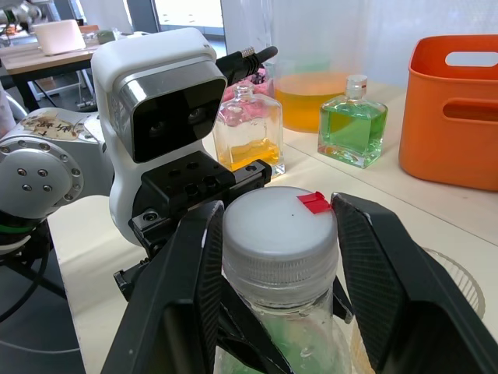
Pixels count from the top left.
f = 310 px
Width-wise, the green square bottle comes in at 9.6 cm.
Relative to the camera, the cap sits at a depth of 9.5 cm.
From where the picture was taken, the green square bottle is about 44.1 cm away.
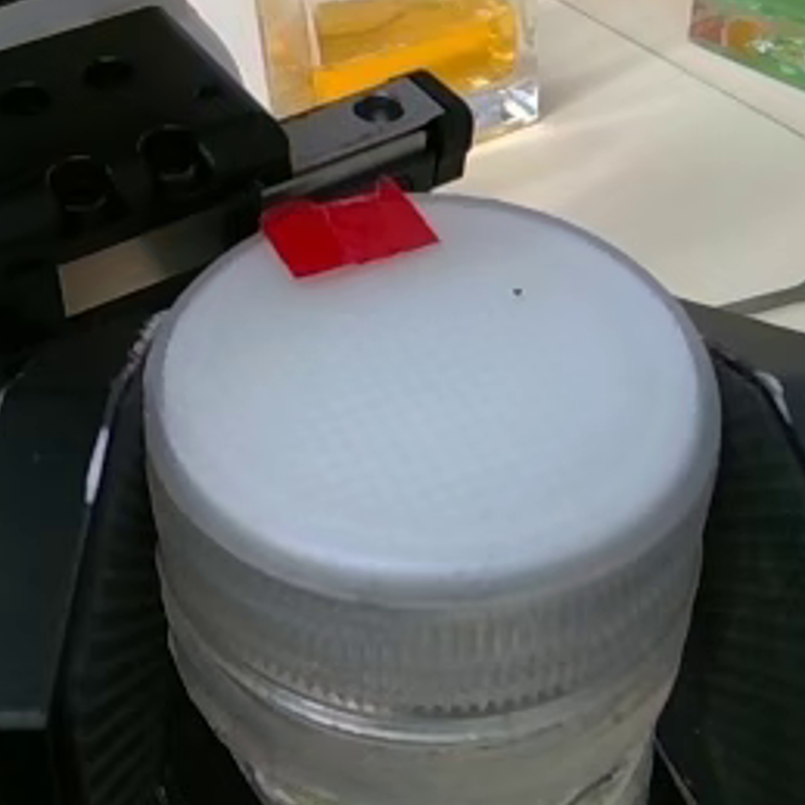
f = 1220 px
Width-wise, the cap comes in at 3.4 cm.
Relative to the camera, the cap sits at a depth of 7.5 cm.
